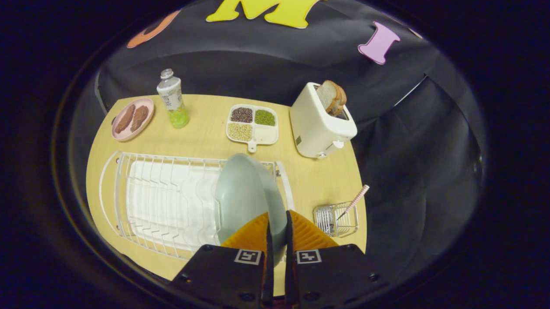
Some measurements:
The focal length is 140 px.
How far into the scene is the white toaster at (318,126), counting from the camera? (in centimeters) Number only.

34.6

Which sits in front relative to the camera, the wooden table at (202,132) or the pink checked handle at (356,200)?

pink checked handle

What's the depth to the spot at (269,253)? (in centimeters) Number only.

6.7

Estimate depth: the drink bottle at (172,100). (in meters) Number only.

0.263

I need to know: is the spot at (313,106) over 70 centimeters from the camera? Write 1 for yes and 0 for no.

0

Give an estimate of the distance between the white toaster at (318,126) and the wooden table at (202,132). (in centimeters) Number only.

34.6

